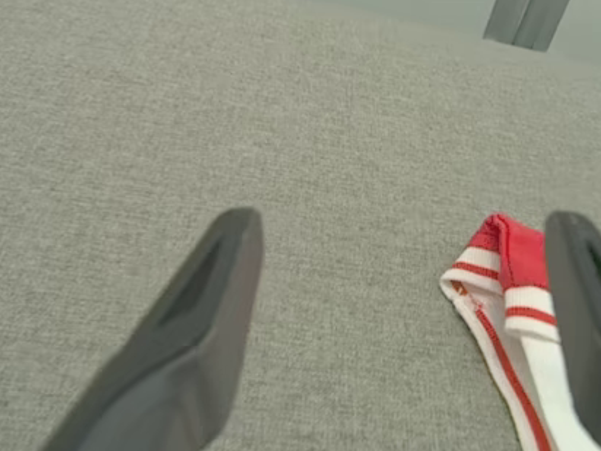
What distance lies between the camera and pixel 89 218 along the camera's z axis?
0.791 feet

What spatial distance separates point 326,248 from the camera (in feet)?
0.808

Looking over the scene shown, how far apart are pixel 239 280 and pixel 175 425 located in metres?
0.022

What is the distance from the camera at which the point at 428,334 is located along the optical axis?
22.5cm

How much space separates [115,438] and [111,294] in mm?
154

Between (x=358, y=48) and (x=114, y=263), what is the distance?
198 mm

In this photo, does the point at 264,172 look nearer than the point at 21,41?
Yes

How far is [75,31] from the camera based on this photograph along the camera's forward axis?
330 millimetres

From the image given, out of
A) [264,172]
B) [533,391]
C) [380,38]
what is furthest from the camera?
[380,38]

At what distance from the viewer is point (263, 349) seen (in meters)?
0.213

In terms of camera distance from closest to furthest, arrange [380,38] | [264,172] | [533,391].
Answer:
[533,391], [264,172], [380,38]

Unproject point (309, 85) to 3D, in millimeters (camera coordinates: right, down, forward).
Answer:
(5, -65, 326)

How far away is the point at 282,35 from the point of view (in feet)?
1.209

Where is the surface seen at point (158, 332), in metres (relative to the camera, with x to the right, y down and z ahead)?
(-0.015, 0.012, 0.081)

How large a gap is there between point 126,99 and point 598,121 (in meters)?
0.235

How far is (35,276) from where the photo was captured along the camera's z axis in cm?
22.0

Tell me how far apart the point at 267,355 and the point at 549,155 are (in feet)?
0.583

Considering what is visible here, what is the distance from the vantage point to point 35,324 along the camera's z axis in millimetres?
208

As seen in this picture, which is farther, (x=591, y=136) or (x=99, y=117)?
(x=591, y=136)

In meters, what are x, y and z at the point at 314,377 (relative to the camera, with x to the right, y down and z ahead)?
(0.005, 0.044, 0.208)

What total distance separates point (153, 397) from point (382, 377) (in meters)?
0.146

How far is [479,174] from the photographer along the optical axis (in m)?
0.295

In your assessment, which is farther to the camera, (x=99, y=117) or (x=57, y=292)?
(x=99, y=117)
